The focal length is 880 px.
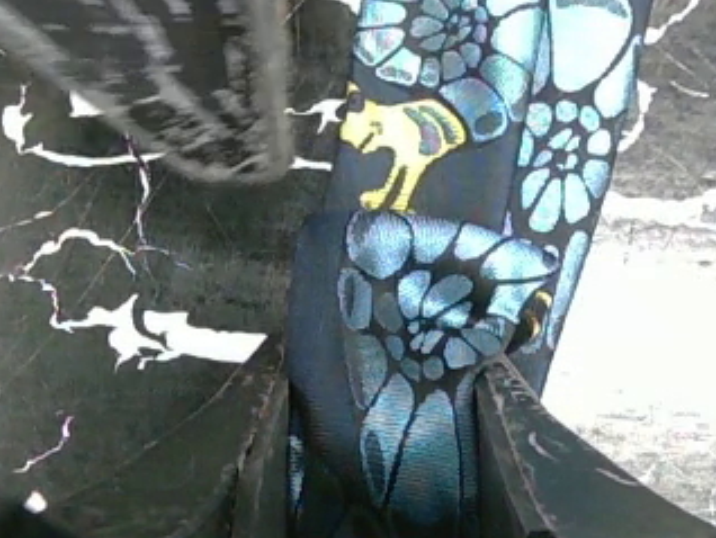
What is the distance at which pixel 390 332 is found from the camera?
0.129 meters

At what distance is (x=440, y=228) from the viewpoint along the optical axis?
0.131 metres

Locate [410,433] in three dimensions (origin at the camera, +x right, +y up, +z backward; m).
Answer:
(0.008, -0.024, -0.128)

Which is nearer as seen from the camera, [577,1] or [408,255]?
[408,255]

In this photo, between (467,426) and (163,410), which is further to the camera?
(163,410)

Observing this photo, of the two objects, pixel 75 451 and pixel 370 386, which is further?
pixel 75 451

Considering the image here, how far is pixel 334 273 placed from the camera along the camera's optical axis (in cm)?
13.1

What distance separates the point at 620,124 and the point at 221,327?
0.081m

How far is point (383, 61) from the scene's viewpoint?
156 millimetres

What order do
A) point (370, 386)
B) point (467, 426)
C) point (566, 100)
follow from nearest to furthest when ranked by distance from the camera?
point (467, 426), point (370, 386), point (566, 100)

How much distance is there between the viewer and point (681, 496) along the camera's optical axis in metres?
0.152

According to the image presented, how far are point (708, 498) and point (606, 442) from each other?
0.066 feet

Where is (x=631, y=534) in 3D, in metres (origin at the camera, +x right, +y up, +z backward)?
(0.023, -0.022, -0.072)

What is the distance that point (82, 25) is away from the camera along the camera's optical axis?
0.090 metres

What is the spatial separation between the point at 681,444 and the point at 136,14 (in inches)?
4.61

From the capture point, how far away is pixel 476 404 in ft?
0.369

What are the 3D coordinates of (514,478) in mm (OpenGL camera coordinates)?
(16, -21, -89)

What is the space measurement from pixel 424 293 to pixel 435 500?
0.030 meters

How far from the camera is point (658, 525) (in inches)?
2.91

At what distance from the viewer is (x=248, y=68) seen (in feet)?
0.303

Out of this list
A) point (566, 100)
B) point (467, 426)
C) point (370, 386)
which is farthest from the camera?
point (566, 100)

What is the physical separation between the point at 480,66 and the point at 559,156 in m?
0.021

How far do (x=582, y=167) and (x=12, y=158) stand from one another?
10.6 cm
